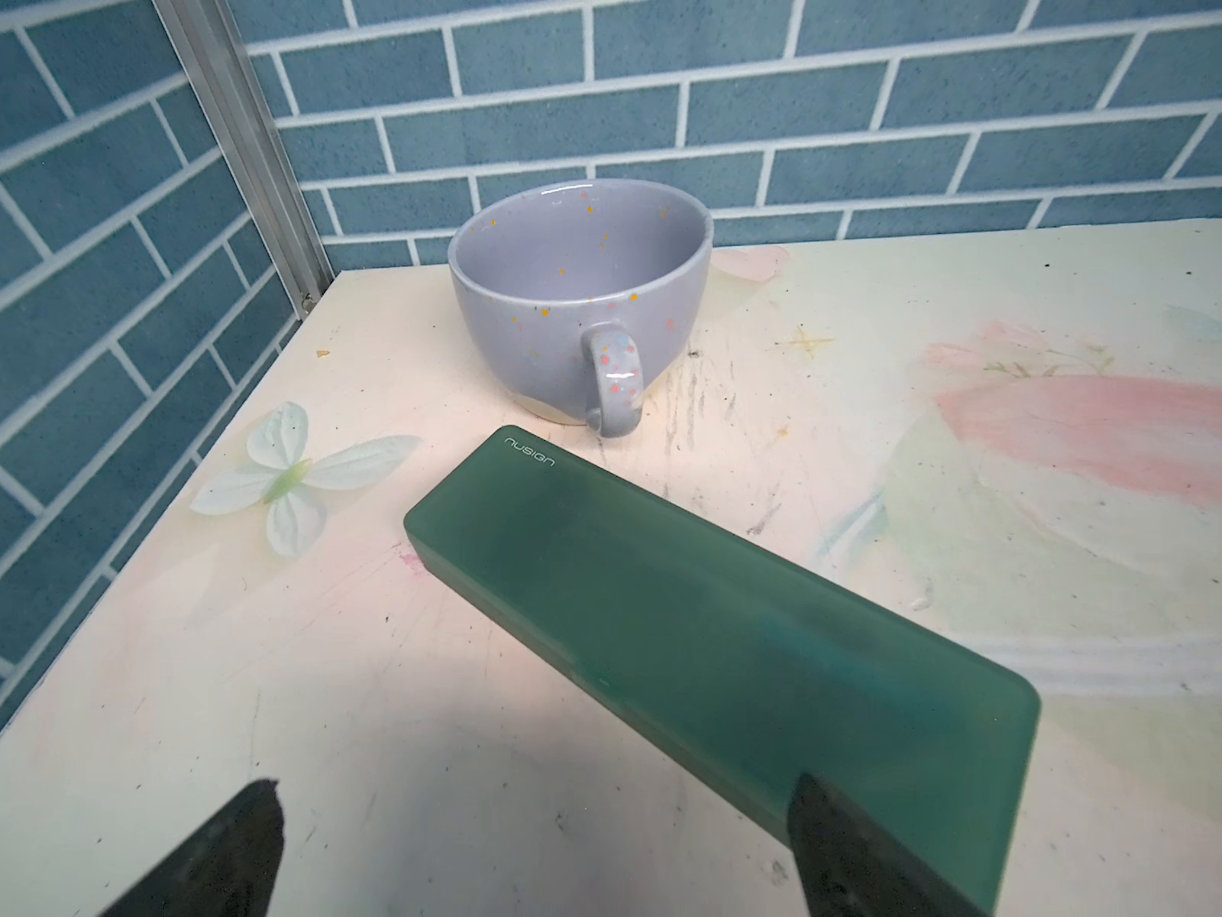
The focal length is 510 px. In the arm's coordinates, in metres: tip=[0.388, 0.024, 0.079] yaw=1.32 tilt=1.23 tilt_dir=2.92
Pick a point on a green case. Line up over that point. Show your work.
Green case: at (690, 618)
Spot straight below the gripper: (562, 853)
Error right in the picture ~ 0.047 m
Error up in the picture ~ 0.061 m
Picture right, in the arm's axes = (cos(yaw), sin(yaw)) = (cos(1.32), sin(1.32)) = (0.248, 0.969)
Picture up, in the arm's axes = (-sin(yaw), cos(yaw)) = (-0.969, 0.248)
Move = error right * picture right + error up * picture up = 0.047 * (0.248, 0.969) + 0.061 * (-0.969, 0.248) = (-0.047, 0.061) m
New position = tip + move = (0.388, 0.024) + (-0.047, 0.061) = (0.341, 0.085) m
Distance to move = sqrt((-0.047)**2 + 0.061**2) = 0.077 m
Lined up before moving (within 0.02 m)? 0.077 >= 0.02, so no
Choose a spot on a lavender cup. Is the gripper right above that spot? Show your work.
Lavender cup: at (514, 341)
Spot straight below the gripper: (562, 853)
Error right in the picture ~ -0.012 m
Error up in the picture ~ 0.166 m
Picture right, in the arm's axes = (cos(yaw), sin(yaw)) = (cos(1.32), sin(1.32)) = (0.248, 0.969)
Picture up, in the arm's axes = (-sin(yaw), cos(yaw)) = (-0.969, 0.248)
Move = error right * picture right + error up * picture up = -0.012 * (0.248, 0.969) + 0.166 * (-0.969, 0.248) = (-0.164, 0.030) m
New position = tip + move = (0.388, 0.024) + (-0.164, 0.030) = (0.224, 0.054) m
Distance to move = sqrt((-0.164)**2 + 0.030**2) = 0.167 m
Lined up (within 0.02 m)? 0.167 >= 0.02, so no
